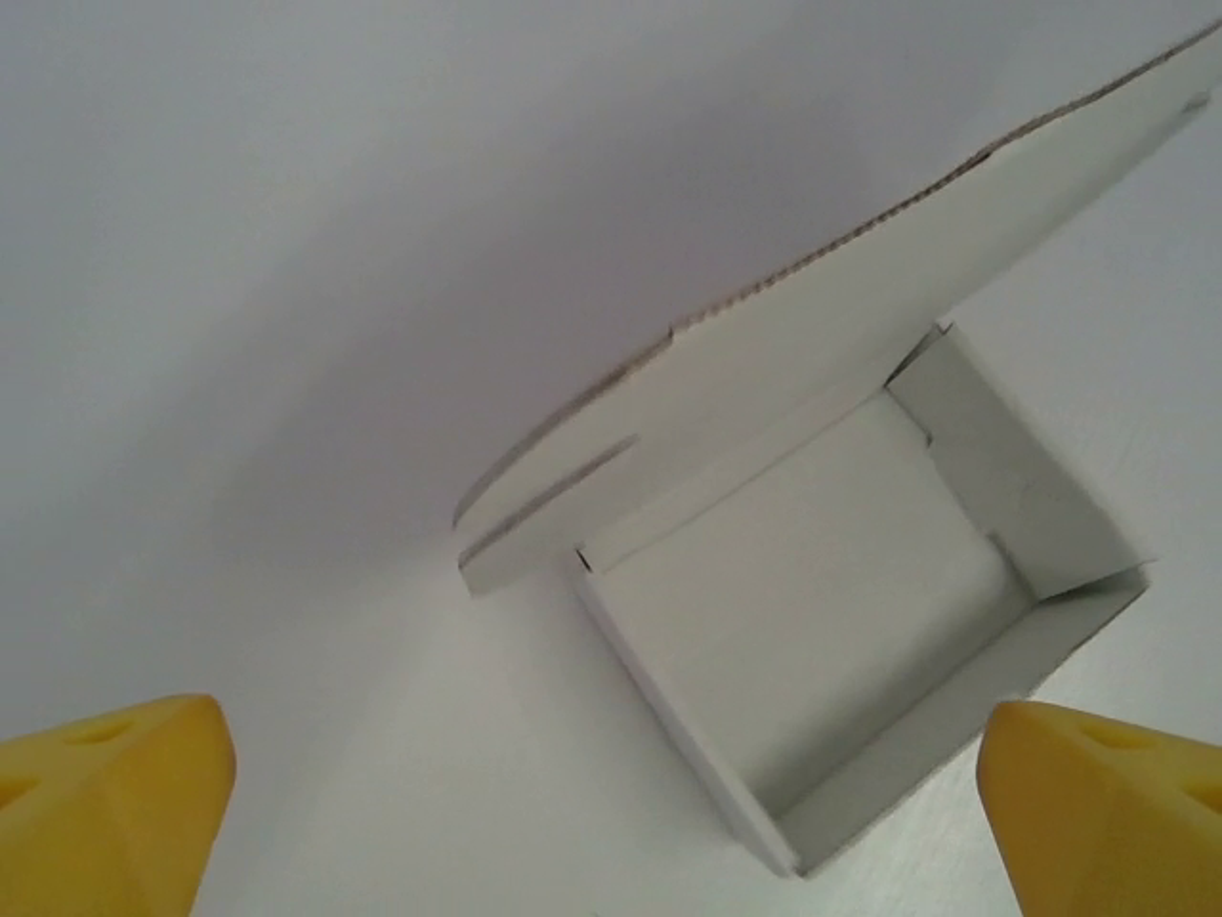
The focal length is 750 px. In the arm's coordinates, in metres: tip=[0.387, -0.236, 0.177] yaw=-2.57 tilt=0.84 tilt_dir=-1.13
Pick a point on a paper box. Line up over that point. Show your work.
Paper box: pixel (829, 549)
Where the gripper would land: (546, 745)
Offset right in the picture ~ 0.106 m
Offset up in the picture ~ 0.070 m
Picture right, in the arm's axes = (cos(yaw), sin(yaw)) = (cos(-2.57), sin(-2.57)) = (-0.841, -0.541)
Picture up, in the arm's axes = (-sin(yaw), cos(yaw)) = (0.541, -0.841)
Move = offset right * picture right + offset up * picture up = 0.106 * (-0.841, -0.541) + 0.070 * (0.541, -0.841) = (-0.051, -0.116) m
Goal = tip + move = (0.387, -0.236) + (-0.051, -0.116) = (0.336, -0.352) m
Distance to move = sqrt((-0.051)**2 + (-0.116)**2) = 0.127 m
Already lined up (within 0.02 m)? 0.127 >= 0.02, so no
